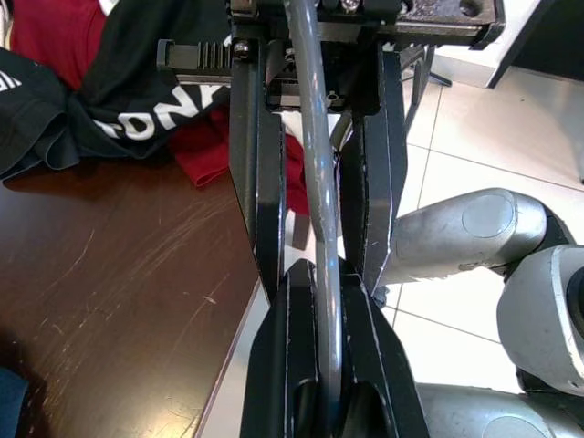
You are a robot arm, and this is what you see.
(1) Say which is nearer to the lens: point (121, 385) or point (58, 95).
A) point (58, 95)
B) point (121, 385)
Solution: B
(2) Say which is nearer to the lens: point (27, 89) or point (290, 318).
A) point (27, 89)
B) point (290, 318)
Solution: B
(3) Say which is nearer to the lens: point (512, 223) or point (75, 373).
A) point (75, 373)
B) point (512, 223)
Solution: A
